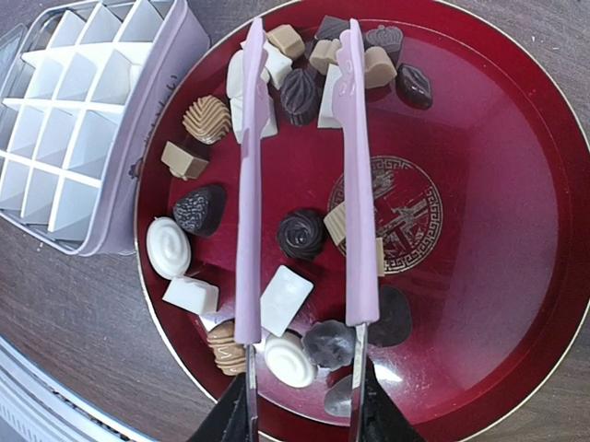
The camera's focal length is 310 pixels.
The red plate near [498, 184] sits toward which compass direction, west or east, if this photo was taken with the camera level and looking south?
West

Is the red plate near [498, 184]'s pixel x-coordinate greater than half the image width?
Yes

